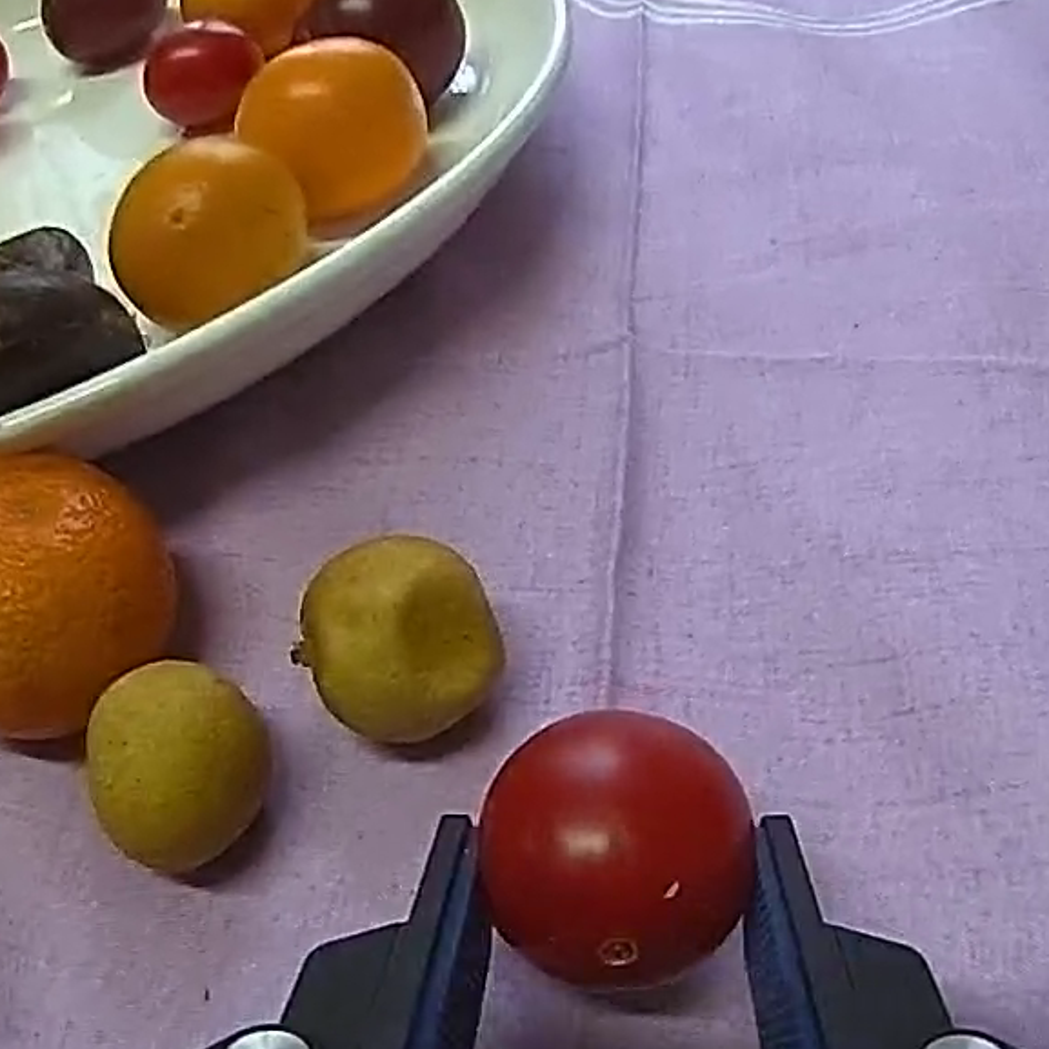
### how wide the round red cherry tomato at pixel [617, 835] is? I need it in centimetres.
roughly 2.8 cm

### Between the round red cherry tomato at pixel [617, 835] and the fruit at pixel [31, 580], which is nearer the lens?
the round red cherry tomato

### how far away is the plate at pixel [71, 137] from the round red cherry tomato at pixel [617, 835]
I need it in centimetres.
roughly 25.9 cm

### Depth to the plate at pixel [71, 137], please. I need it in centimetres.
roughly 26.3 cm

